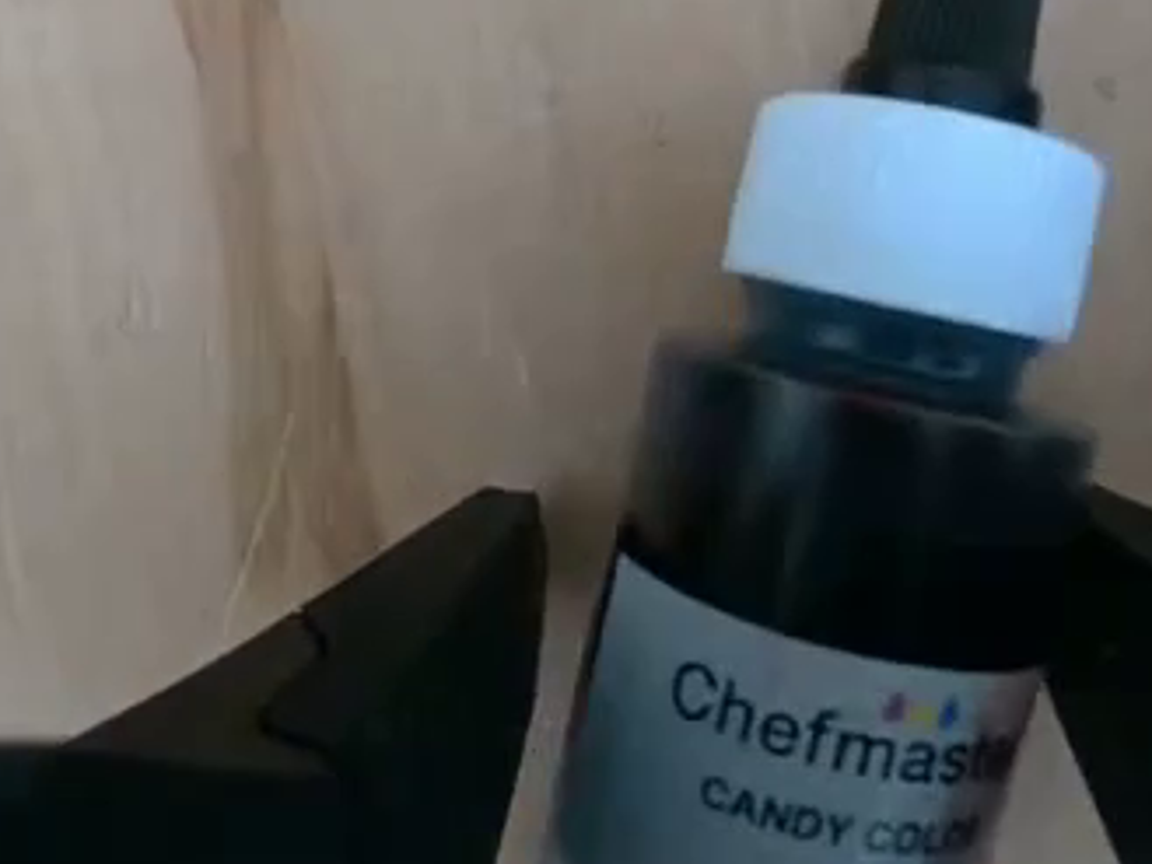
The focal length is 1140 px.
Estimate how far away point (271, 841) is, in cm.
5.1
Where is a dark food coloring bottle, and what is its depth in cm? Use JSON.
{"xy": [807, 697], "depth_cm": 7.7}
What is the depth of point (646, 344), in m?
0.100
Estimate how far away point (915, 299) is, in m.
0.078
